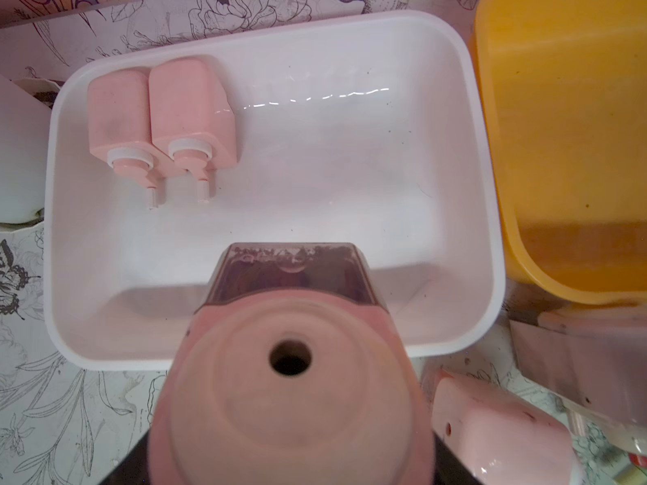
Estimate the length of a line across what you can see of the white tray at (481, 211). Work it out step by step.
Physical span ~ 34.8 cm
Opposite edges: (45, 221), (493, 178)
Span in pixels = sqrt((493 - 45)**2 + (221 - 178)**2) = 450 px
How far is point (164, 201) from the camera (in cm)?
28.7
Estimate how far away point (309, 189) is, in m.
0.27
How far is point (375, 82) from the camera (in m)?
0.26
